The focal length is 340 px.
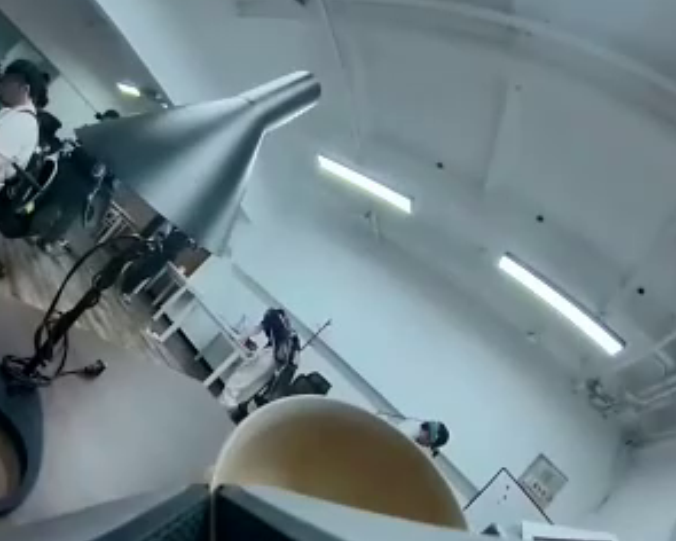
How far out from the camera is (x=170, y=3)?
8.624 ft

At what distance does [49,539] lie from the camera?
4.0cm

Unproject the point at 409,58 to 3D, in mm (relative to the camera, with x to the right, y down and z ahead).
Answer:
(637, -1645, 2675)

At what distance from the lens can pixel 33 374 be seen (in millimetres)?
271

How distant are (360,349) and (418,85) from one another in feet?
8.83

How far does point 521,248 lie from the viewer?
3.40 meters

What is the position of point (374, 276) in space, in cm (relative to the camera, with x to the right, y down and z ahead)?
(44.6, 6.7, 438.6)

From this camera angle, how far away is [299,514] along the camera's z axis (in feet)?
0.26

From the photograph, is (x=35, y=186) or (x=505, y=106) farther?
(x=505, y=106)

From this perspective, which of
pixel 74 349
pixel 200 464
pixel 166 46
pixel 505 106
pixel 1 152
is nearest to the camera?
pixel 74 349

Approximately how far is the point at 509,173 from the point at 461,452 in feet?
8.77

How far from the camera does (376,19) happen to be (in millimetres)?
2530

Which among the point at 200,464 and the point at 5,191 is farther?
the point at 5,191

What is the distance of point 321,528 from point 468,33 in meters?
2.87

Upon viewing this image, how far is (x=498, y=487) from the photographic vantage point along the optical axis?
2.90 meters

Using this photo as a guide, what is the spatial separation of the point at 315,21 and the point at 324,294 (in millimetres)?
2914

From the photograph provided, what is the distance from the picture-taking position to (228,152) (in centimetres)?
26.0

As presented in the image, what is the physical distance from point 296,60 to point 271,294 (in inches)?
107.22

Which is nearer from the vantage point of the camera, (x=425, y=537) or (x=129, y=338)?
(x=425, y=537)

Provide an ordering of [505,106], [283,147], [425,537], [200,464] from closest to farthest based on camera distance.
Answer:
[425,537] → [200,464] → [505,106] → [283,147]

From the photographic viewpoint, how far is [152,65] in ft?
9.36

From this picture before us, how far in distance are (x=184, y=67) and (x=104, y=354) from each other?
11.854ft

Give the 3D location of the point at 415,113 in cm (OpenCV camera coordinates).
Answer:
(72.9, -136.3, 310.0)
